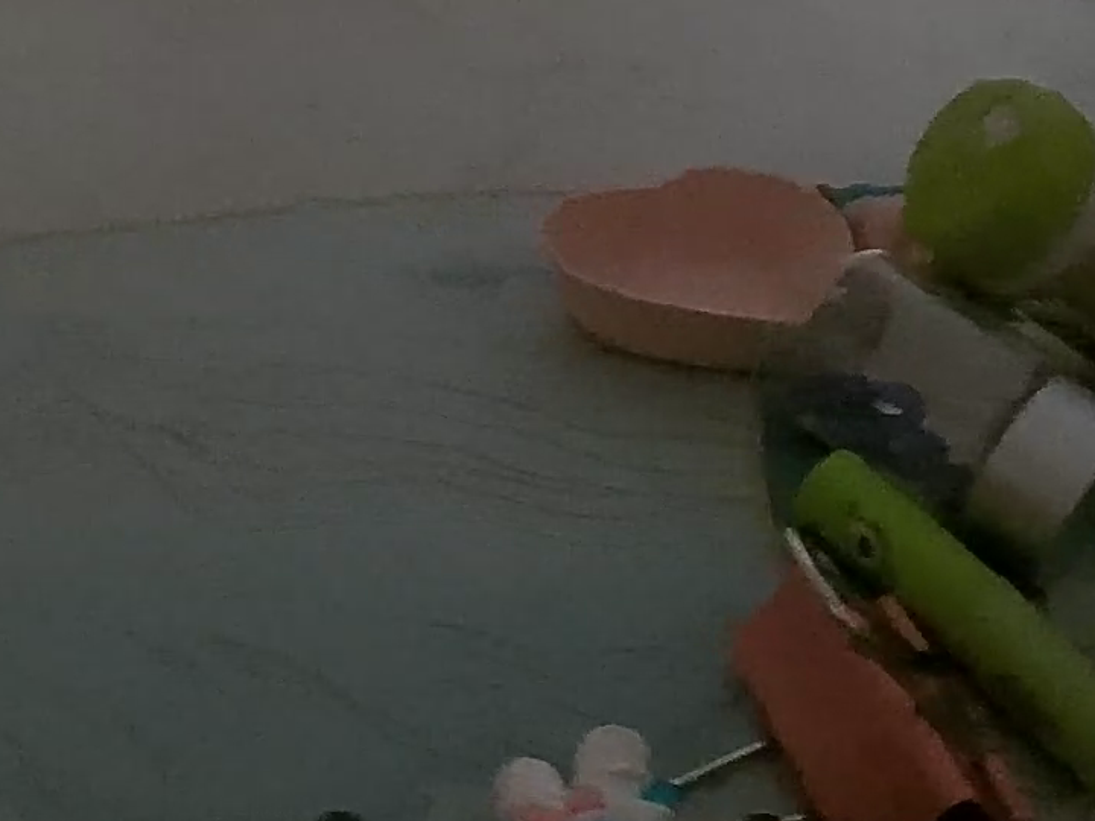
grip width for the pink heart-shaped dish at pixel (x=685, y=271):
6.6 cm.
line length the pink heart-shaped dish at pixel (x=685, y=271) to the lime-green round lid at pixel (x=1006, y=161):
7.6 cm.
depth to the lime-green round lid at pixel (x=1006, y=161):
20.7 cm.
